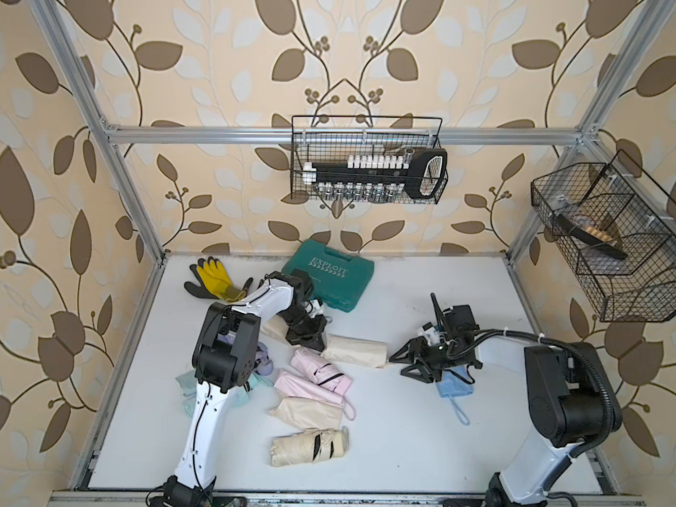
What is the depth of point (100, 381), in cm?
96.6
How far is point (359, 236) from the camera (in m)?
1.213
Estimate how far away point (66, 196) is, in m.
0.822
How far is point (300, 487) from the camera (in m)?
0.797
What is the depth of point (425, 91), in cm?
87.4
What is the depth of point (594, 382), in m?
0.510
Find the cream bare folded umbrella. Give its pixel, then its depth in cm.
(310, 445), 80.5 cm
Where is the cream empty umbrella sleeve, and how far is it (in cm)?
(308, 410), 88.2 cm
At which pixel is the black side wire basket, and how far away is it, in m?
(637, 257), 0.745 m
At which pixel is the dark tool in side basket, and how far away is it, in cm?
(585, 238), 75.5 cm
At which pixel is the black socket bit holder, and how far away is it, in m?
(424, 173), 0.852 m
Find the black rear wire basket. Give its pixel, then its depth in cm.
(349, 159), 82.5 cm
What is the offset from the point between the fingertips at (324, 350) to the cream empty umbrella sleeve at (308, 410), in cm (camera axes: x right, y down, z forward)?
-4.1, 12.3, -12.6
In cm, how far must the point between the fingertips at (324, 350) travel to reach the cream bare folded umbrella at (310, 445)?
26.8
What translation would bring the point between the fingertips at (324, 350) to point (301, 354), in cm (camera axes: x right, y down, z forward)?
-6.0, 0.2, -6.1
